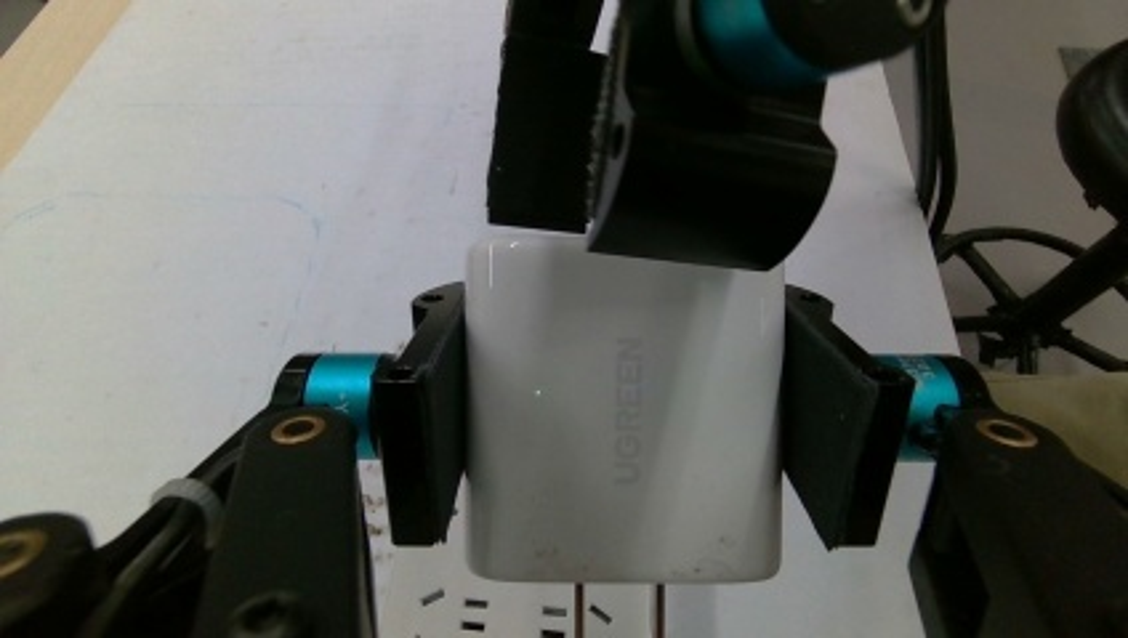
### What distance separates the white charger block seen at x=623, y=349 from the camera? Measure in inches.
I'd estimate 3 inches.

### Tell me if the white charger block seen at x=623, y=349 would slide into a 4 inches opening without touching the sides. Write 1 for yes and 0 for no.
1

